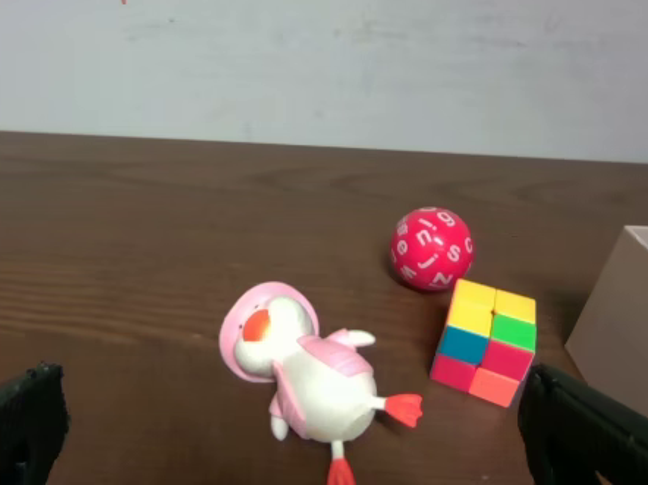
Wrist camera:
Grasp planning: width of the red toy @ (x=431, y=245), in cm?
5.9 cm.
